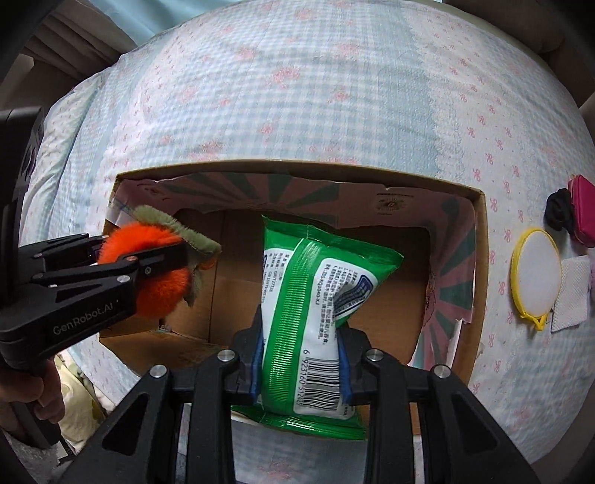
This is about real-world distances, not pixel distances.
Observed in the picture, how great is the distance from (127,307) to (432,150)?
0.974ft

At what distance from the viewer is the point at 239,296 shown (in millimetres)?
232

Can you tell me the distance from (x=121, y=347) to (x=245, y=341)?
176 mm

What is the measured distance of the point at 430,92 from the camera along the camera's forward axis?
0.205m

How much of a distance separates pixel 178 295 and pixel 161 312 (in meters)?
0.017

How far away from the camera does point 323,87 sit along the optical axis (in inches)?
9.28

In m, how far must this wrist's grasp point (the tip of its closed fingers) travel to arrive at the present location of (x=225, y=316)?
0.134

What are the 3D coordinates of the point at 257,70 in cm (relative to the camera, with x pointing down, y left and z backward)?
(-27.9, 6.1, -25.9)

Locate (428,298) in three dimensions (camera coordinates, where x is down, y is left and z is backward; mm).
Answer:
(40, -120, -183)

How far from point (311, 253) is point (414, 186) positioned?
81mm

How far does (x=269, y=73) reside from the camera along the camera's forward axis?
25.4cm

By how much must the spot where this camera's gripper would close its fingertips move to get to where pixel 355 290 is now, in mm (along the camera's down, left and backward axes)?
(-21, -24, 31)

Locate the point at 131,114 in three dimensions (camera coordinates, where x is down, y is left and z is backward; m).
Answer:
(-0.301, 0.358, -0.322)

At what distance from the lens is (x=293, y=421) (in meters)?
0.084

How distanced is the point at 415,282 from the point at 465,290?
7.8 cm

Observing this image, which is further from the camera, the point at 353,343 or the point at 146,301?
the point at 146,301

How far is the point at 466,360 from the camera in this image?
104mm

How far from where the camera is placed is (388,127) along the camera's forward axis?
21.8 cm

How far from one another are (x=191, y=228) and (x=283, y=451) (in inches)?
11.94

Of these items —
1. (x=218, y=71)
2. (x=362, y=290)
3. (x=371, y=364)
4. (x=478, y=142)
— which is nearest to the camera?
(x=371, y=364)

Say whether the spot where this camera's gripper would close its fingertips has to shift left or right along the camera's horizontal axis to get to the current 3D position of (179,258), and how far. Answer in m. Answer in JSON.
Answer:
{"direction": "left", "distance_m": 0.080}

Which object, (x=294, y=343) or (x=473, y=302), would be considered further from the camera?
(x=473, y=302)

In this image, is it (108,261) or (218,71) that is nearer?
(108,261)

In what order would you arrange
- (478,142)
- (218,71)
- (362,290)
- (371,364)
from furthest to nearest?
(218,71)
(478,142)
(362,290)
(371,364)

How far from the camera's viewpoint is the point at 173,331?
0.803ft

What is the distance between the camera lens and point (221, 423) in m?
0.047

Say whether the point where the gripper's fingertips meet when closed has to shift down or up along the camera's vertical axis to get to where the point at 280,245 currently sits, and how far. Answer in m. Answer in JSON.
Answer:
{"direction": "up", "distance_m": 0.041}
